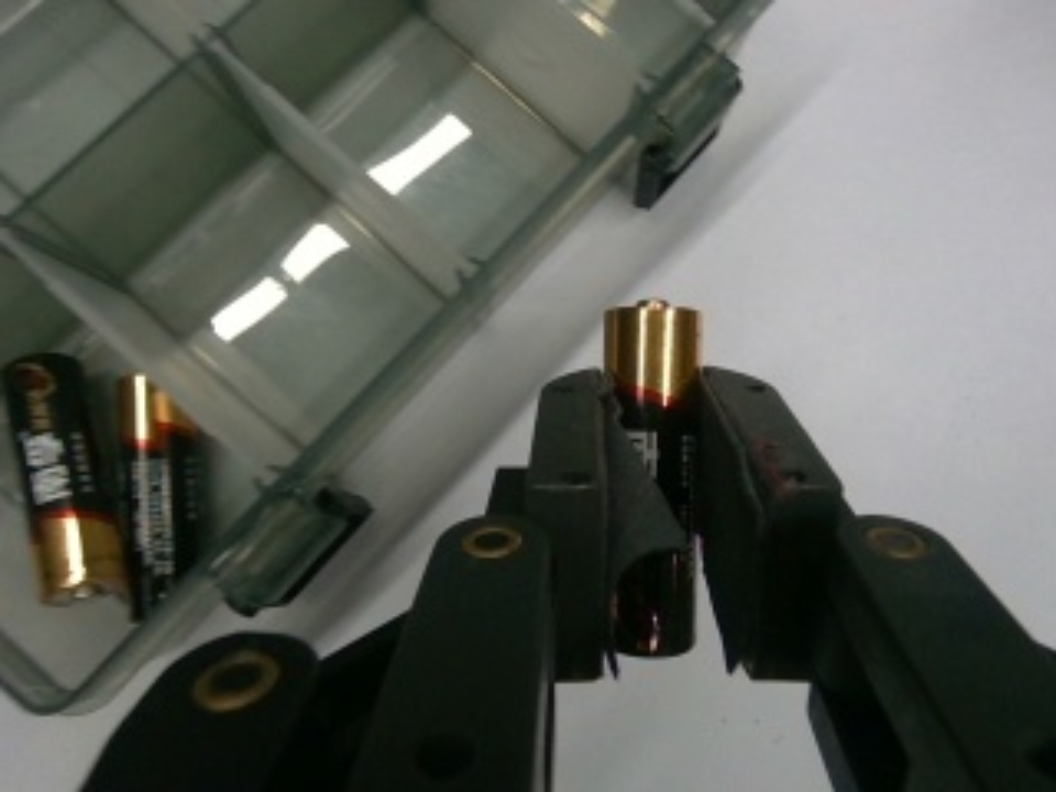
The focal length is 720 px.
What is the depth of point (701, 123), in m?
0.143
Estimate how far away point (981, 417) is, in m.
0.173
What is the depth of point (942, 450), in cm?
17.1
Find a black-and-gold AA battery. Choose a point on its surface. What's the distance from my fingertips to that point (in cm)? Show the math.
Where the fingertips would meet: at (646, 437), depth: about 11.2 cm
Black-and-gold AA battery: at (77, 552), depth: about 13.0 cm
Ahead = object depth - fingertip depth = 13.0 - 11.2 = 1.8 cm
Right of the fingertips: about -10.2 cm
Down from the fingertips: about 2.2 cm
Straight-line distance = sqrt(ahead^2 + right^2 + down^2) = sqrt(1.8^2 + (-10.2)^2 + 2.2^2) = 10.6 cm
